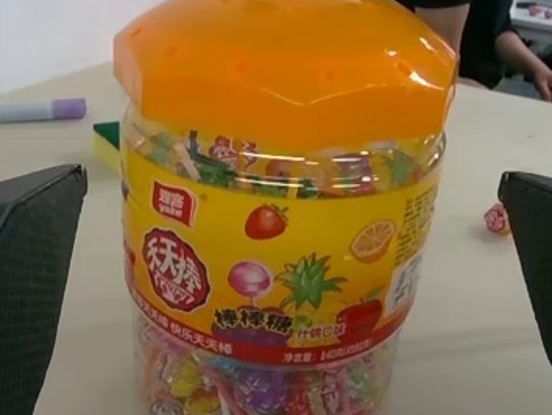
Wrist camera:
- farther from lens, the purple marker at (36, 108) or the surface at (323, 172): the purple marker at (36, 108)
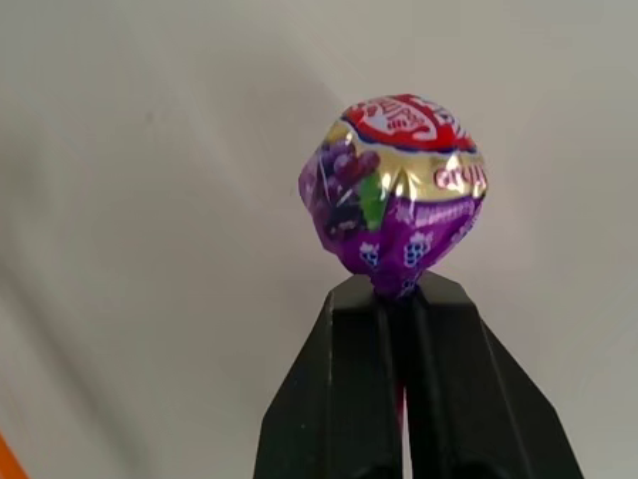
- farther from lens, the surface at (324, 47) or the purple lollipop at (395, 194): the surface at (324, 47)
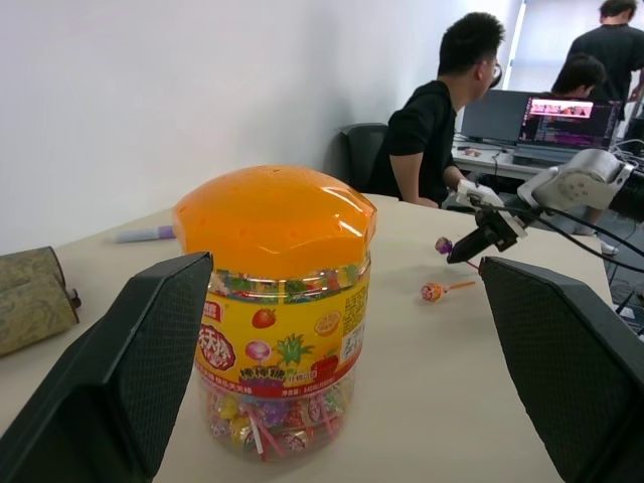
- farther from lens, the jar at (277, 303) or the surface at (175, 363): the jar at (277, 303)
